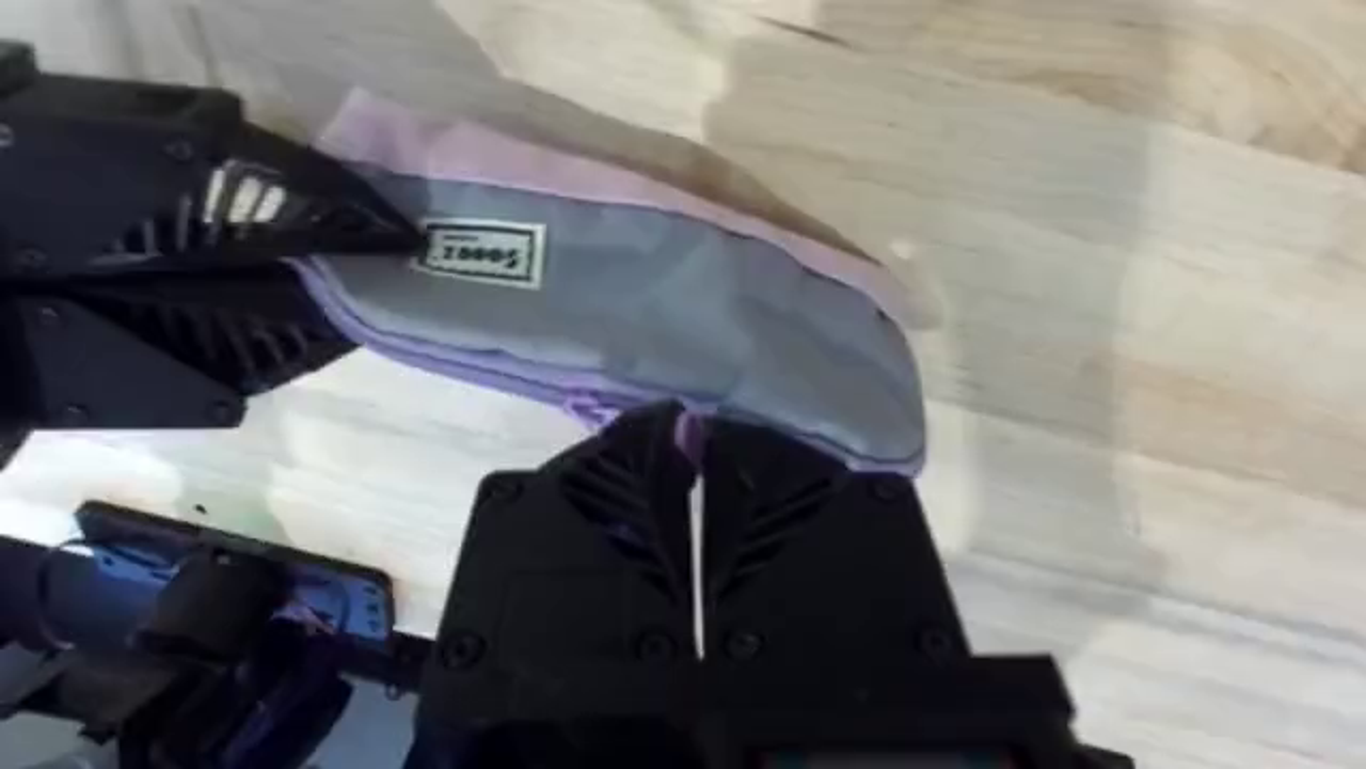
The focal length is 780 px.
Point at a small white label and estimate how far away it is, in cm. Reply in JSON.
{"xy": [481, 248], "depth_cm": 24.9}
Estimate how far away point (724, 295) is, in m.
0.242
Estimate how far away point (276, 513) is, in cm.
47.5
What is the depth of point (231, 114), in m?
0.203
